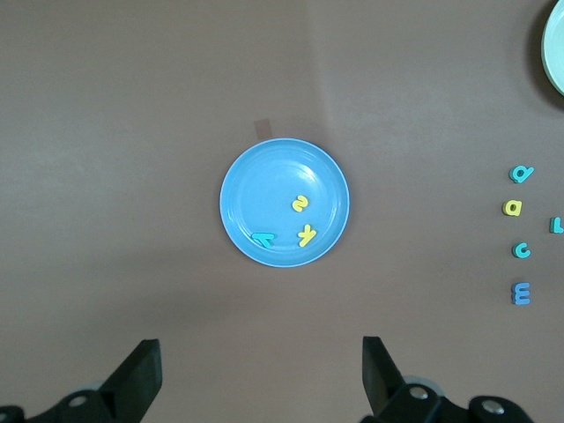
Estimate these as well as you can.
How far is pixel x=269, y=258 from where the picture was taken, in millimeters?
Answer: 536 mm
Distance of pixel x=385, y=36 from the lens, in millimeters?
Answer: 519 mm
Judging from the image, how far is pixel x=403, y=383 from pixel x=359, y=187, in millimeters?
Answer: 448 mm
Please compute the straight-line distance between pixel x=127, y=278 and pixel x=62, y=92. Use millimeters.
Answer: 307 mm
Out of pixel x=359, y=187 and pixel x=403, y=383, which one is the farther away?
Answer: pixel x=359, y=187
